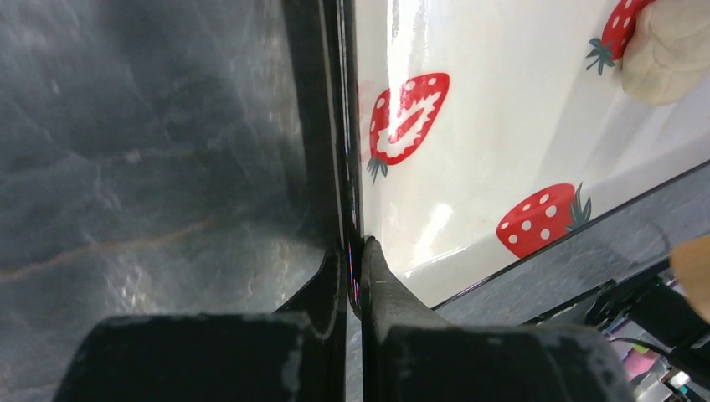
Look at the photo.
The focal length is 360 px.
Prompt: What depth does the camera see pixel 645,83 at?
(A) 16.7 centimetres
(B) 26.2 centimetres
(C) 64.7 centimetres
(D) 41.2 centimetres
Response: (A)

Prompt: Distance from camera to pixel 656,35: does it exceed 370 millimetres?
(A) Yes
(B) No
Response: (B)

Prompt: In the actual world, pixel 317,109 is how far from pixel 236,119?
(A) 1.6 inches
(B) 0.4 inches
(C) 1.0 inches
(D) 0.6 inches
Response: (C)

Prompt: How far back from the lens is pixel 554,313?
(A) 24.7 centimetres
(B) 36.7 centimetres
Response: (B)

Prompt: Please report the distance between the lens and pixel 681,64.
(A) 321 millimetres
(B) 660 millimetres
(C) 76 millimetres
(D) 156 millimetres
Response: (D)

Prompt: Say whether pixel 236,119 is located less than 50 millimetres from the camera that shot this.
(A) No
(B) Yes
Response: (A)

